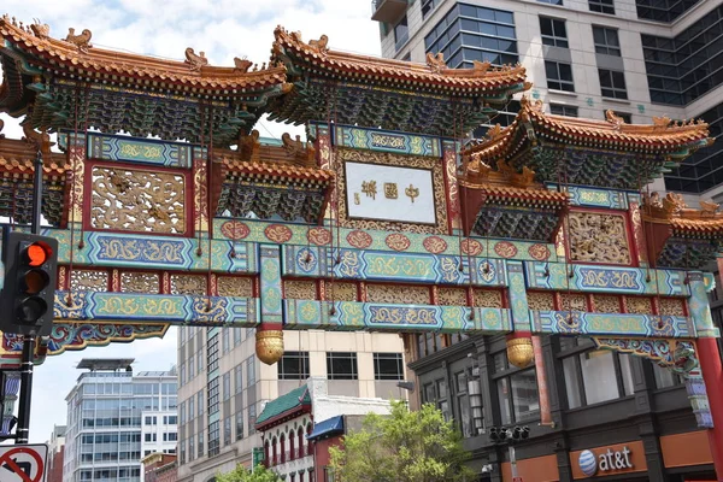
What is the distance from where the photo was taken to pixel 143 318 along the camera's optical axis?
46.3ft

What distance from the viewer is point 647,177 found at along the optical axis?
19453 millimetres

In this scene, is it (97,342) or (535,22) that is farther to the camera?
(535,22)

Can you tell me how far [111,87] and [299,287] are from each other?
472cm

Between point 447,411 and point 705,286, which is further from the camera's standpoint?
point 447,411

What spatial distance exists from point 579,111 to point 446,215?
26.5 m

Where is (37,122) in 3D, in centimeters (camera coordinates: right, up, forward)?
(-556, 204, 1487)

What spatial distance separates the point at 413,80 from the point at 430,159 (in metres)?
1.68

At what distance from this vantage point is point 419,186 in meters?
16.9

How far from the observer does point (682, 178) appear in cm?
4022

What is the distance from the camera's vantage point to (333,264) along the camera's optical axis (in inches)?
618

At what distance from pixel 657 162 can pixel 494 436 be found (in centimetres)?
903

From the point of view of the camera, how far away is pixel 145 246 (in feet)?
47.4

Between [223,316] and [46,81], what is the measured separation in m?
4.81

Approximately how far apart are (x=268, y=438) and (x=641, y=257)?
3705 centimetres

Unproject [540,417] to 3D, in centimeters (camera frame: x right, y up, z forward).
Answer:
(634, -626, 3064)

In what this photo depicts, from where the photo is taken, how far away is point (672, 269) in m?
18.9

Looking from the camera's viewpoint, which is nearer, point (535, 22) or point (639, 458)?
point (639, 458)

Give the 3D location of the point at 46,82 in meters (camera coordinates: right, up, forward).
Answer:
(-5.12, 2.57, 14.04)

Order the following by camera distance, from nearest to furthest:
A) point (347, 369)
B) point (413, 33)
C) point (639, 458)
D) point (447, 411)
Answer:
point (639, 458)
point (447, 411)
point (413, 33)
point (347, 369)

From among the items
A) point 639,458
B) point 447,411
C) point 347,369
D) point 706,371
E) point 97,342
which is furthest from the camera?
point 347,369

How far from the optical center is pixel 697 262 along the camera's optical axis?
19375 mm

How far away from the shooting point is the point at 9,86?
1446cm
